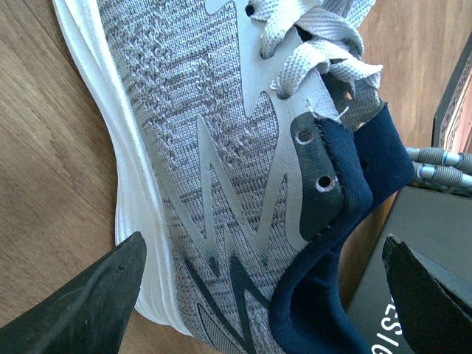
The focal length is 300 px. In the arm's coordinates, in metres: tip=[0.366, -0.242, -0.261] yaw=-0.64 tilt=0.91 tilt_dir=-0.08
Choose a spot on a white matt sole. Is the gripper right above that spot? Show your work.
White matt sole: at (126, 163)
Going straight down, the gripper lands at: (261, 242)
Gap right in the image ≈ -0.016 m
Gap up in the image ≈ 0.024 m
Image right, in the arm's axes = (cos(yaw), sin(yaw)) = (cos(-0.64), sin(-0.64)) = (0.802, -0.597)
Image up, in the arm's axes = (-sin(yaw), cos(yaw)) = (0.597, 0.802)
Move = gap right * image right + gap up * image up = -0.016 * (0.802, -0.597) + 0.024 * (0.597, 0.802) = (0.001, 0.029) m
Goal = tip + move = (0.366, -0.242) + (0.001, 0.029) = (0.367, -0.213) m
Distance to move = sqrt(0.001^2 + 0.029^2) = 0.029 m
Lined up (within 0.02 m)? 0.029 >= 0.02, so no
